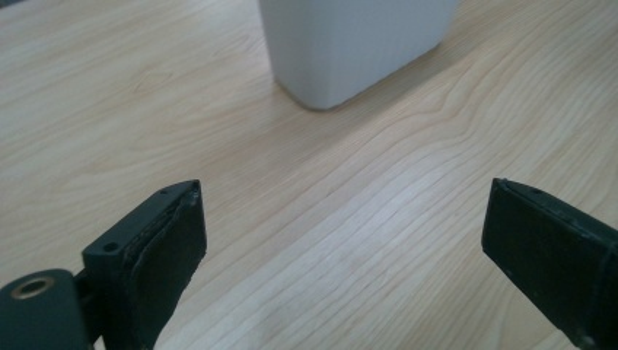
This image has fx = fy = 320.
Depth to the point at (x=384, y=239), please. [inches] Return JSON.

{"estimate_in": 7.2}

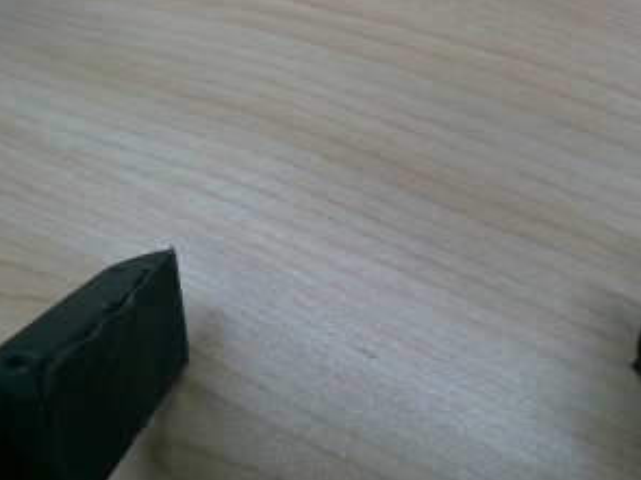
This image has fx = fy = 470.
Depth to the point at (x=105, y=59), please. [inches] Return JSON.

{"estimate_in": 5.6}

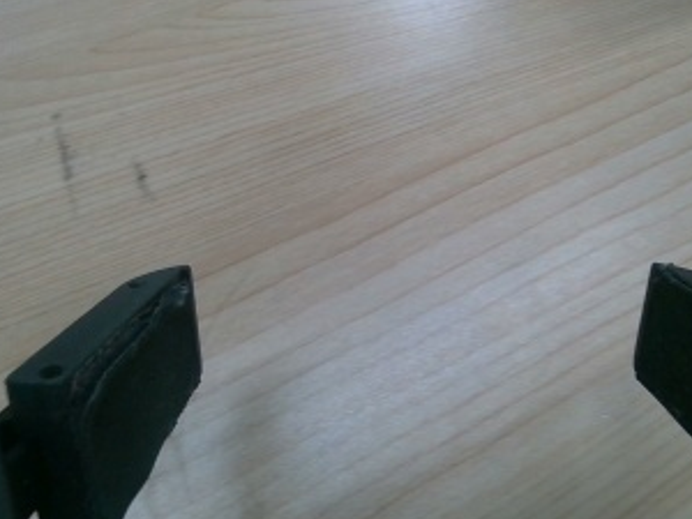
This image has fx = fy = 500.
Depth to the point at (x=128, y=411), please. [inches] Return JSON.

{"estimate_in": 2.8}

